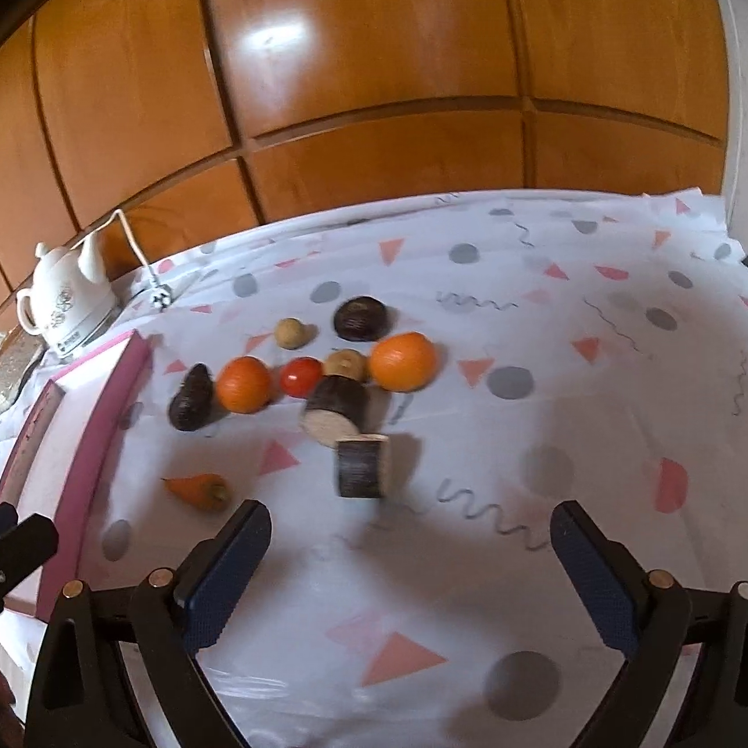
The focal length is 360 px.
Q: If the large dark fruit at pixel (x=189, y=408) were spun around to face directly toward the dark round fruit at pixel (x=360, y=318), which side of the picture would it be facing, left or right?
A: Right.
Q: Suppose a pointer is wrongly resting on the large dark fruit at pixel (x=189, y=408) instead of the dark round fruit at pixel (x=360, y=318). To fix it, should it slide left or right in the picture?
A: Right.
